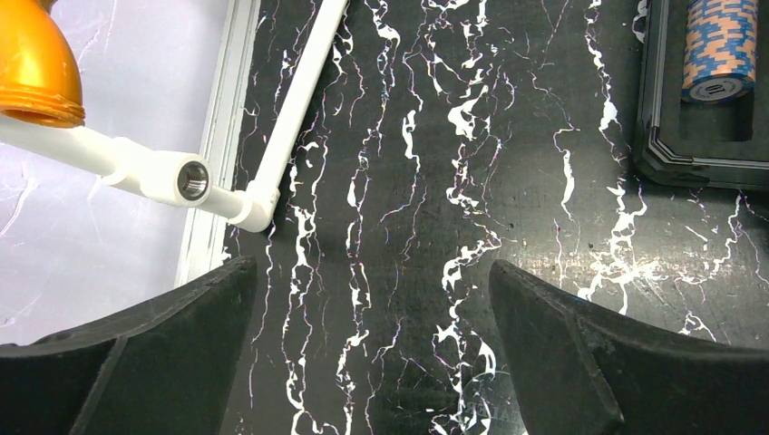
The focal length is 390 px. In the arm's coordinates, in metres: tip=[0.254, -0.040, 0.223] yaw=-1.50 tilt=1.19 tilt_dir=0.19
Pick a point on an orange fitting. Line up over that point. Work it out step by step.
Orange fitting: pixel (32, 63)
Going straight down, the gripper lands at: (444, 307)
Offset right in the image ~ -0.066 m
Offset up in the image ~ 0.044 m
Image right, in the arm's axes = (cos(yaw), sin(yaw)) = (cos(-1.50), sin(-1.50)) = (0.071, -0.997)
Image up, in the arm's axes = (-sin(yaw), cos(yaw)) = (0.997, 0.071)
Move = offset right * image right + offset up * image up = -0.066 * (0.071, -0.997) + 0.044 * (0.997, 0.071) = (0.039, 0.069) m
New position = tip + move = (0.254, -0.040) + (0.039, 0.069) = (0.293, 0.029) m
Distance to move = sqrt(0.039**2 + 0.069**2) = 0.079 m
Already lined up (within 0.02 m)? 0.079 >= 0.02, so no
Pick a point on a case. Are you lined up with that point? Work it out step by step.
Case: pixel (698, 168)
Going straight down, the gripper lands at: (444, 307)
Offset right in the image ~ 0.185 m
Offset up in the image ~ 0.085 m
Image right, in the arm's axes = (cos(yaw), sin(yaw)) = (cos(-1.50), sin(-1.50)) = (0.071, -0.997)
Image up, in the arm's axes = (-sin(yaw), cos(yaw)) = (0.997, 0.071)
Move = offset right * image right + offset up * image up = 0.185 * (0.071, -0.997) + 0.085 * (0.997, 0.071) = (0.098, -0.178) m
New position = tip + move = (0.254, -0.040) + (0.098, -0.178) = (0.352, -0.218) m
Distance to move = sqrt(0.098**2 + (-0.178)**2) = 0.203 m
Lined up (within 0.02 m)? 0.203 >= 0.02, so no
